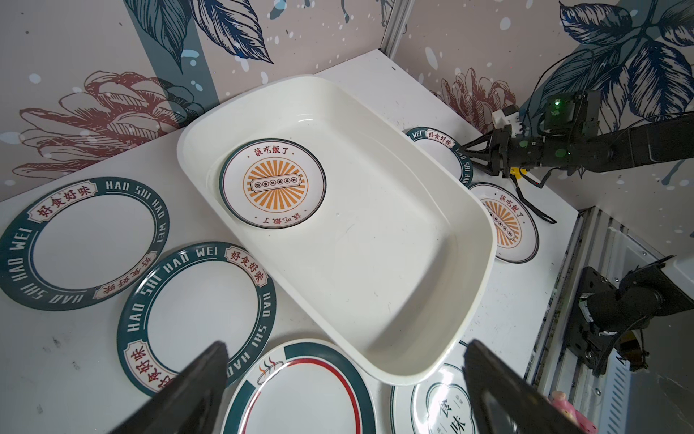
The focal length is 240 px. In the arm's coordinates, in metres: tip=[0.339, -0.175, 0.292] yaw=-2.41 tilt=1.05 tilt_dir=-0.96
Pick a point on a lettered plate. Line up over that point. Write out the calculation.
Lettered plate: at (302, 391)
Where the gripper would land: (301, 370)
Gap right in the image ≈ 0.003 m
Gap up in the image ≈ -0.020 m
Image right, in the arm's axes = (cos(yaw), sin(yaw)) = (cos(-2.41), sin(-2.41)) = (-0.744, -0.668)
Image up, in the arm's axes = (-sin(yaw), cos(yaw)) = (0.668, -0.744)
Move = gap right × image right + gap up × image up = 0.003 × (-0.744, -0.668) + (-0.020) × (0.668, -0.744) = (-0.016, 0.013) m
Target = tip + move = (0.339, -0.175) + (-0.016, 0.013) = (0.323, -0.162) m
Length of the move = √((-0.016)² + 0.013²) = 0.021 m
Lined up to begin with (within 0.02 m)? 0.021 ≥ 0.02, so no
